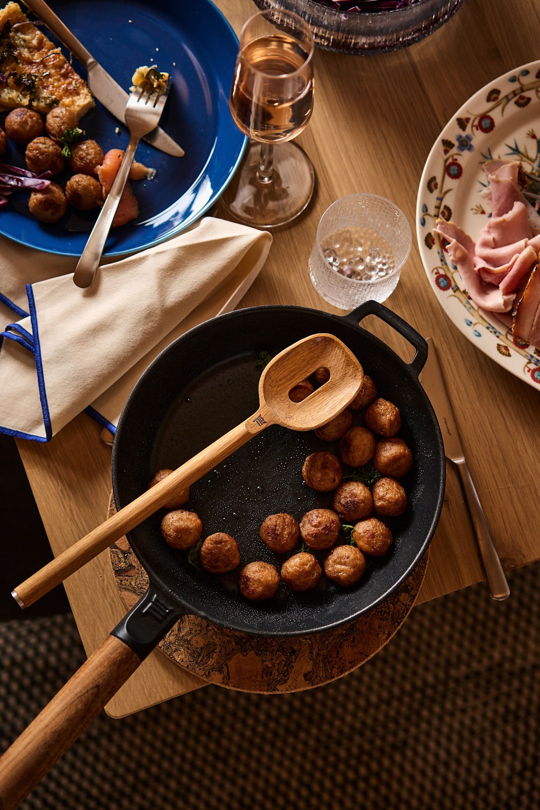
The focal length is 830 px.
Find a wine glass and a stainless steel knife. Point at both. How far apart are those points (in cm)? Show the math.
Wine glass: at (272, 118), depth ~ 64.8 cm
Stainless steel knife: at (463, 471), depth ~ 72.0 cm
Gap in the image plane ~ 32.7 cm
Depth gap = 72.0 - 64.8 = 7.2 cm
Distance = sqrt(gap in the image plane**2 + depth gap**2) = sqrt(32.7**2 + 7.2**2) = 33.5 cm
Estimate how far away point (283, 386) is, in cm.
69.0
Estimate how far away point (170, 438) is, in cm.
72.6
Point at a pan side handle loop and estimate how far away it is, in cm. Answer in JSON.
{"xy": [396, 326], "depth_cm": 67.6}
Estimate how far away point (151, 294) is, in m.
0.724
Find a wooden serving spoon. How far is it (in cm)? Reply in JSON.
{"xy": [225, 446], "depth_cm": 66.3}
